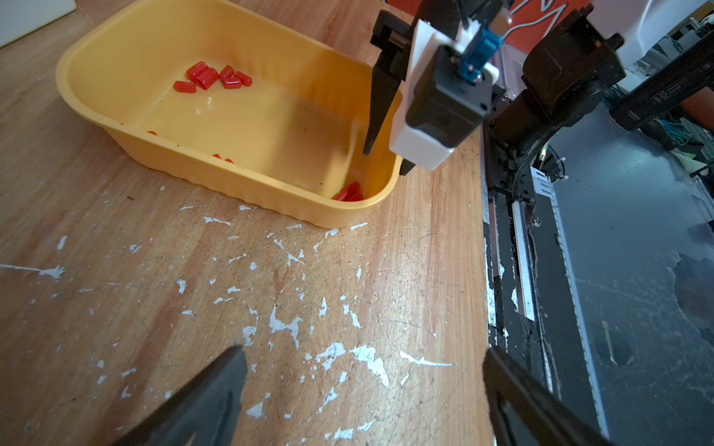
| the box located at 232,182 distance (gripper tips) | 16.0 cm |
